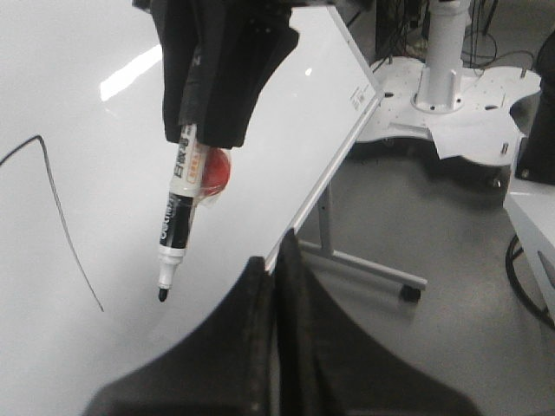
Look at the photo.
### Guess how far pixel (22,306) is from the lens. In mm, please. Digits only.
347

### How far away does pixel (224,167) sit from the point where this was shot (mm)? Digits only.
224

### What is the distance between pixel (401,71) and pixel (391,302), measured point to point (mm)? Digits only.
1190

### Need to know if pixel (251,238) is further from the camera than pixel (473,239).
No

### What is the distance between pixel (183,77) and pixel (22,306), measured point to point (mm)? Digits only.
260

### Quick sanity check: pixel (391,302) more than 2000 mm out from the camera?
No

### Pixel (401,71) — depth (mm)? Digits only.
2005

